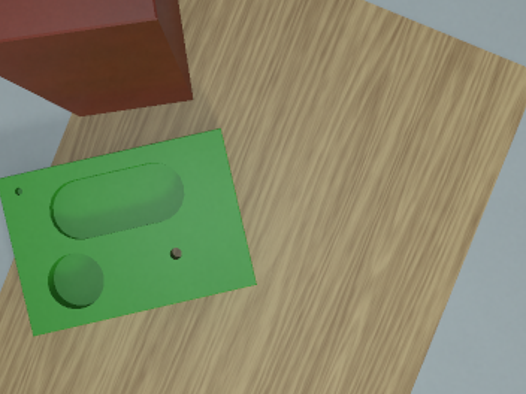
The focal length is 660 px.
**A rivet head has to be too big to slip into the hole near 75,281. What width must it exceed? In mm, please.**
34

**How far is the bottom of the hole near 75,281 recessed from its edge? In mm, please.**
13

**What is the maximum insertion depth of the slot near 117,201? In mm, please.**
8

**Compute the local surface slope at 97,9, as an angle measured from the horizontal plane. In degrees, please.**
0

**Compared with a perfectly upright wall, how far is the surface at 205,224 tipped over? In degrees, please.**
90

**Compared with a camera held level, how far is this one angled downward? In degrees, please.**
88

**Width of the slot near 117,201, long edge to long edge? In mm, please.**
36

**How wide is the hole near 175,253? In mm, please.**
7

